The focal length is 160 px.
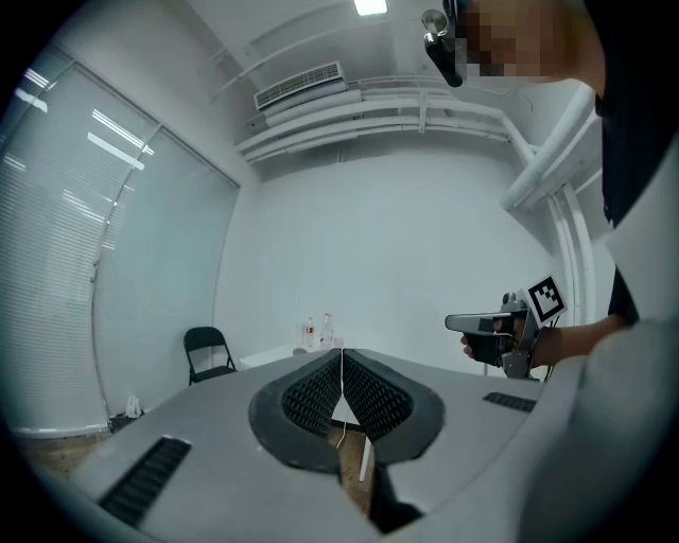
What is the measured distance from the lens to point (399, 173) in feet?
4.651

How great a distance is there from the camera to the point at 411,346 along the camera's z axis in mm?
1067

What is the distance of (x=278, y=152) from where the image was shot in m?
1.567

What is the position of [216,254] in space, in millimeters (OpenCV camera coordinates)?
(-1277, -172, 1407)

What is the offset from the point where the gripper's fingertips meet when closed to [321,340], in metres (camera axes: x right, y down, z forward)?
(-0.153, 0.489, 1.059)

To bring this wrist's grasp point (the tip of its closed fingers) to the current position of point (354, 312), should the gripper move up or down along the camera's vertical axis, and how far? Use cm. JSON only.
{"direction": "down", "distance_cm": 27.8}

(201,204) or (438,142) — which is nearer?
(201,204)

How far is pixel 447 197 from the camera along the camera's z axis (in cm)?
123.0

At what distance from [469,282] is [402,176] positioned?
1.155 m

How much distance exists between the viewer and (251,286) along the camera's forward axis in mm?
1566

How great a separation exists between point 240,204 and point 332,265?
4.554ft

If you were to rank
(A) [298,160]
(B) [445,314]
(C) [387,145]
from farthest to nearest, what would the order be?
(A) [298,160], (C) [387,145], (B) [445,314]

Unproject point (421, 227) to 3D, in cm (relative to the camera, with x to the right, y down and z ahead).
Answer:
(68.1, -36.5, 124.3)

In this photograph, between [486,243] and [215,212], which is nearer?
[486,243]

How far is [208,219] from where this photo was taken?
1289mm

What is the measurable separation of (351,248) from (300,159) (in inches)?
60.01

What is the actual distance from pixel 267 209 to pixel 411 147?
1.822 metres

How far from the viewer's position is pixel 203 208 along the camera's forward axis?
3.999ft

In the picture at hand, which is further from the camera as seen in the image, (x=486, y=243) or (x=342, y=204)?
(x=342, y=204)

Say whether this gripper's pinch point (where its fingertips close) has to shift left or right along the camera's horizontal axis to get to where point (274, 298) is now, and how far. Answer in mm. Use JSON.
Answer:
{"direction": "left", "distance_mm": 648}

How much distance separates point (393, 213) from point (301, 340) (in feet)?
4.485

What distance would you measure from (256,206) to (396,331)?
2121mm

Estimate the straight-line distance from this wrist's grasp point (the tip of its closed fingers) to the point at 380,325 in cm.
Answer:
115.6

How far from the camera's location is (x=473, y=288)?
1024mm

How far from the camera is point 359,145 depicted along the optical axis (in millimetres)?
1654

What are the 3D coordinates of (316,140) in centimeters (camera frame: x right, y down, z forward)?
(-26.3, -141.8, 144.9)

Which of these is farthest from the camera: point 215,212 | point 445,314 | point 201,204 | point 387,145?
point 387,145
